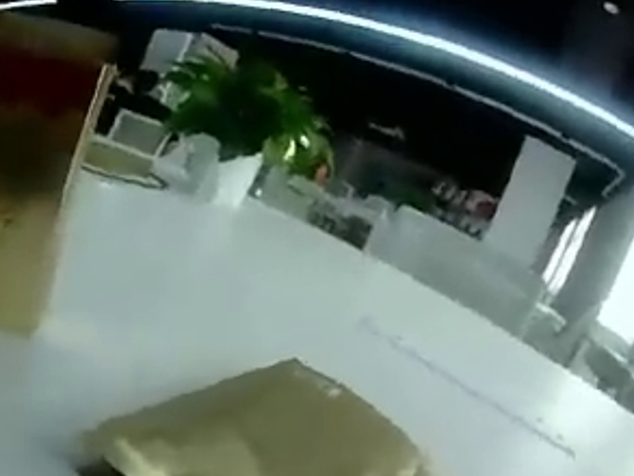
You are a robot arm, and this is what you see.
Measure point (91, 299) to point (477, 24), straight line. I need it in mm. 4027 mm
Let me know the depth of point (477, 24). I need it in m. 3.485 m
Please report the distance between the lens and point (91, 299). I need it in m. 0.293 m
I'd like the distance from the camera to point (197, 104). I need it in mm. 837 mm
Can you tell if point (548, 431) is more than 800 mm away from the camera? no
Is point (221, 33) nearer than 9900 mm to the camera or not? yes
